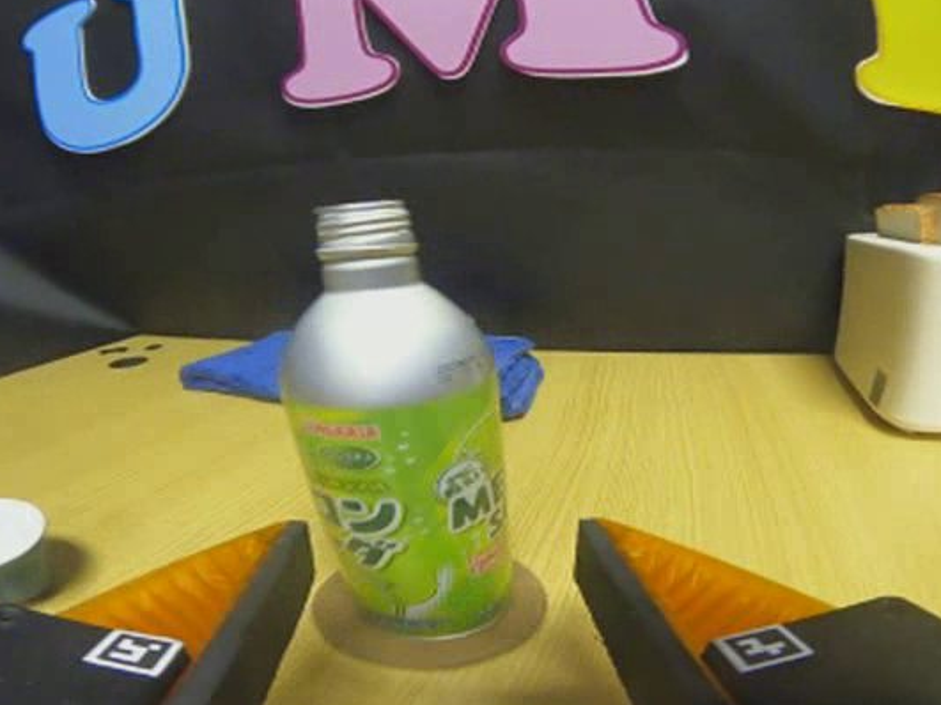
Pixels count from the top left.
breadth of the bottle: 61 millimeters.
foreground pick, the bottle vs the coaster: The bottle.
